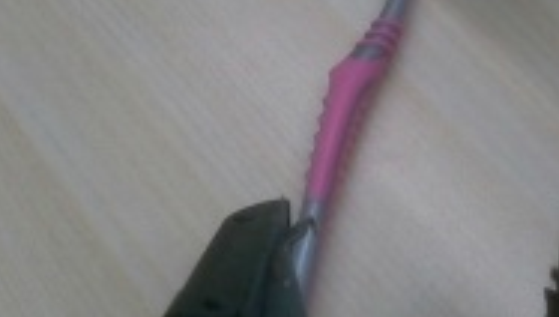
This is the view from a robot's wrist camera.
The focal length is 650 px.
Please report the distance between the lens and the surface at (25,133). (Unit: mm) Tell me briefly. It's roughly 174 mm from the lens.
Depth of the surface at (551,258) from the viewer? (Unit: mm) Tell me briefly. Somewhere near 144 mm.
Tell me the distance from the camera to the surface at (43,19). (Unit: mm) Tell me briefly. About 187 mm from the camera.
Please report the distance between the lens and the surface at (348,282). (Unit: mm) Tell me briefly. Looks like 148 mm.
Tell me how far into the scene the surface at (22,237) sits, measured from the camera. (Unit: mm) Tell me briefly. Close to 162 mm.
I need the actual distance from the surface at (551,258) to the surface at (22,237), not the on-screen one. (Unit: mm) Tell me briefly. ~125 mm
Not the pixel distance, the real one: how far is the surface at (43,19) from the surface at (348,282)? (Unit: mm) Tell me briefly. Looks like 110 mm.
